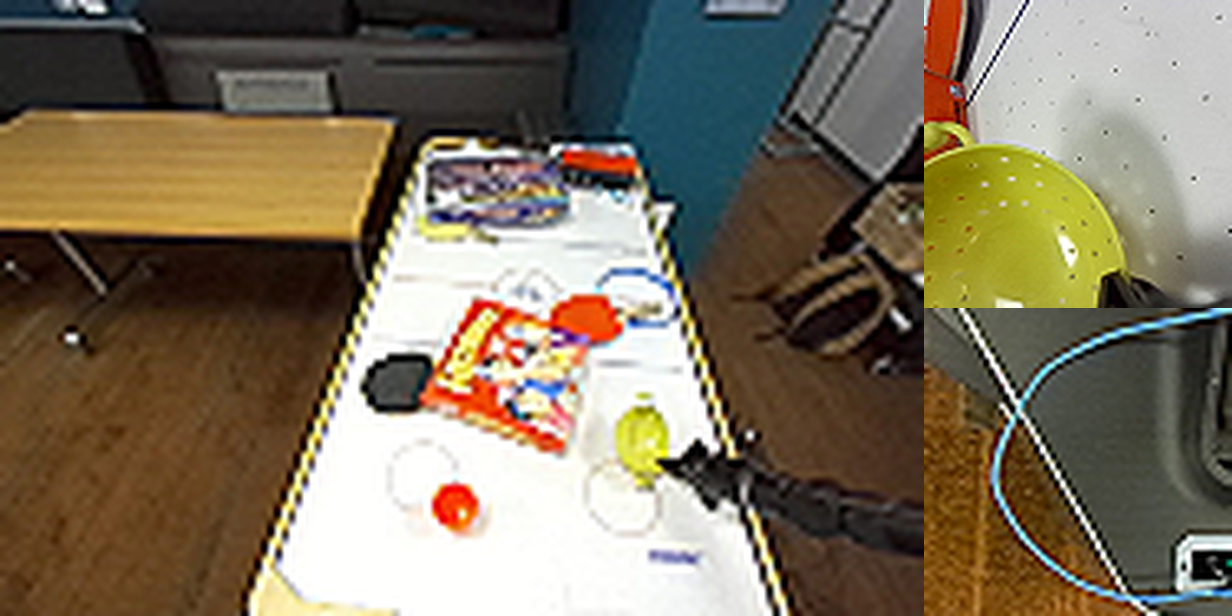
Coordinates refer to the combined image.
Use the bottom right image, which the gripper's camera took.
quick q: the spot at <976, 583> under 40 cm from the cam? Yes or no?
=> No
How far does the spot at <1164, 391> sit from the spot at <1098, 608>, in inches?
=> ~19.1 in
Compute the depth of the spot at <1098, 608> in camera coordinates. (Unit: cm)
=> ~75.4 cm
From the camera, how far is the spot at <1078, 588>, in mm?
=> ~747 mm
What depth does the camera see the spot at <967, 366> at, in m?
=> ~0.405 m
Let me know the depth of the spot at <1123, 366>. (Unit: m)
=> ~0.375 m
